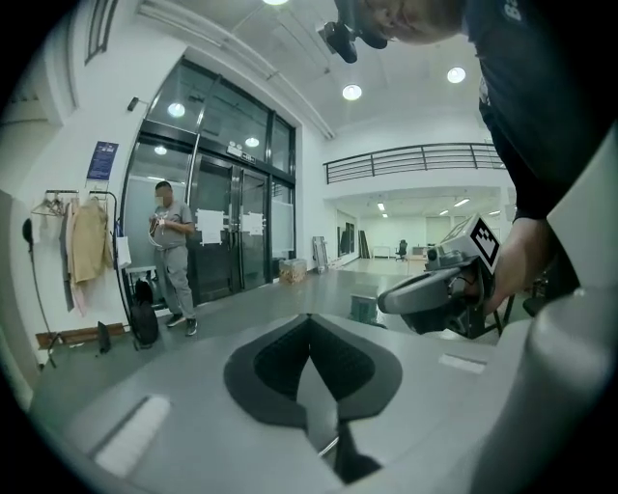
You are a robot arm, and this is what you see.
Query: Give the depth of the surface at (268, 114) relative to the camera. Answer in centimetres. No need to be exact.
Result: about 292 cm
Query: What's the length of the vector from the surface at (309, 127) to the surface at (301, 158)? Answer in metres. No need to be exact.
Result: about 1.33 m
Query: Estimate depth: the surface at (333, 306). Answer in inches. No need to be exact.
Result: about 80 in
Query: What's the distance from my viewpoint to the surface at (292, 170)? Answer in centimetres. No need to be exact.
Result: about 378 cm
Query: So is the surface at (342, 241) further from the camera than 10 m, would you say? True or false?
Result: false
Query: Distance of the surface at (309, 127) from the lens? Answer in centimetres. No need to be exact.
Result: about 385 cm
